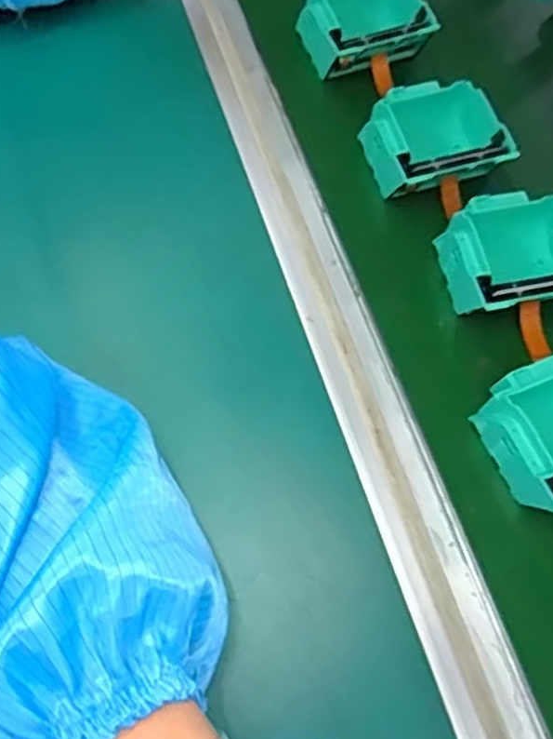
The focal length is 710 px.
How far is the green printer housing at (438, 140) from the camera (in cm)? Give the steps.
Edges: (365, 160), (506, 126)
Physical size ≈ 9.3 cm
Apparent size = sqrt((506 - 365)^2 + (160 - 126)^2) = 145 px
Depth = focal length * physical size / apparent size = 710 * 9.3 / 145 = 45.5 cm
